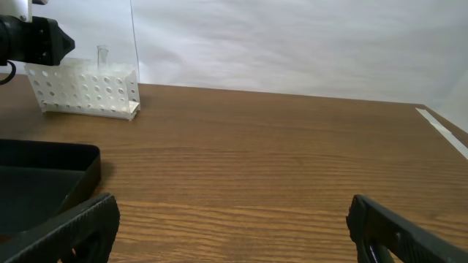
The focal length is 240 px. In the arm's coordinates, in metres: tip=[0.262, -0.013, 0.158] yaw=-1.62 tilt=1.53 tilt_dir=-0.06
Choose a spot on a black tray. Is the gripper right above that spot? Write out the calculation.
Black tray: pixel (49, 170)
Where the gripper would land: below the image
Offset right in the image ≈ -0.250 m
Offset up in the image ≈ 0.188 m
Image right, in the arm's axes = (cos(yaw), sin(yaw)) = (cos(-1.62), sin(-1.62)) = (-0.049, -0.999)
Image up, in the arm's axes = (-sin(yaw), cos(yaw)) = (0.999, -0.049)
Move = offset right × image right + offset up × image up = -0.250 × (-0.049, -0.999) + 0.188 × (0.999, -0.049) = (0.200, 0.241) m
New position = tip + move = (0.262, -0.013) + (0.200, 0.241) = (0.462, 0.228) m
Distance to move = √(0.200² + 0.241²) = 0.313 m
Lined up (within 0.02 m)? 0.313 ≥ 0.02, so no
